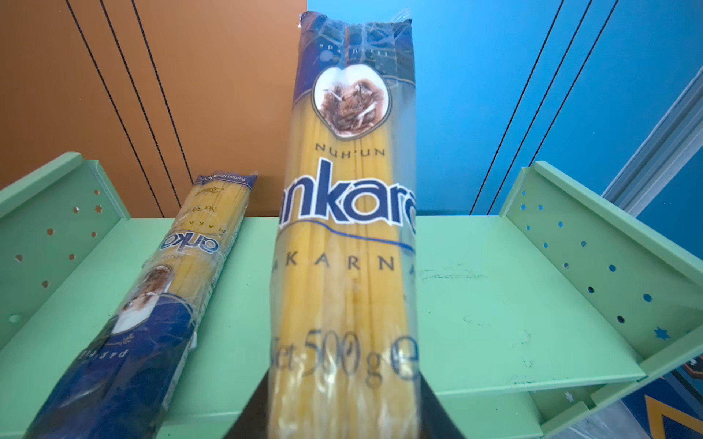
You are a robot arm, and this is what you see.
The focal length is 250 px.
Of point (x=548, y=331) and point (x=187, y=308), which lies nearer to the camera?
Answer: Point (x=187, y=308)
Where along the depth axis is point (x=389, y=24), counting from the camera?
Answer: ~114 mm
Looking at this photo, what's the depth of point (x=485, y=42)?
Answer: ~332 mm
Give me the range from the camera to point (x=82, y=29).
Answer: ~300 mm
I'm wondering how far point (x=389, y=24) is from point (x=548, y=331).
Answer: ~263 mm
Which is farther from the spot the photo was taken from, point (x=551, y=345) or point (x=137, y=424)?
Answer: Point (x=551, y=345)
